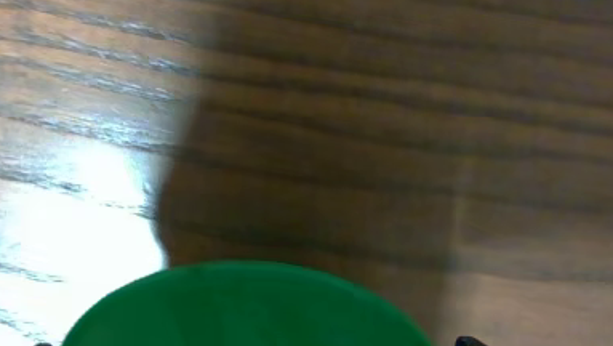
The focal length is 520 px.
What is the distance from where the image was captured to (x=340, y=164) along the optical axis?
115mm

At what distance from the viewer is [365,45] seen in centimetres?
10.8

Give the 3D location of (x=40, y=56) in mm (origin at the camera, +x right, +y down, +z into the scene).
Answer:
(-57, -25, 106)

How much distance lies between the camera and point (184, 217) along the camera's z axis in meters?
0.12

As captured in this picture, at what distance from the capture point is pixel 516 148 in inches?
4.55

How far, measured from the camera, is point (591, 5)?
4.24 inches

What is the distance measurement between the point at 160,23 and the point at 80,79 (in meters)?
0.02

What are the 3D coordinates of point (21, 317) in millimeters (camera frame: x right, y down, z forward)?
(-73, 37, 124)

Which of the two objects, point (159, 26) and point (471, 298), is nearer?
point (159, 26)

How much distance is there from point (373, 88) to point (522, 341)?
72 mm

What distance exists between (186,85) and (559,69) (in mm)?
76

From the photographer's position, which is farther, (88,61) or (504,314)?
(504,314)

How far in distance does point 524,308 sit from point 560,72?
54 mm

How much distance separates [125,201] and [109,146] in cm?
1.3

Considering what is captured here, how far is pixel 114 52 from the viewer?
0.11 metres

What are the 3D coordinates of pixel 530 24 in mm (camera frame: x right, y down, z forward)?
(43, -29, 108)

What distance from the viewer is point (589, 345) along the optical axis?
0.429ft

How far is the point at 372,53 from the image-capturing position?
0.11 m

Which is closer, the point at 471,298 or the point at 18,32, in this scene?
the point at 18,32

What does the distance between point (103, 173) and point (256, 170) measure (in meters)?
0.04

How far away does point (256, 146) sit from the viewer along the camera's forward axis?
114 millimetres
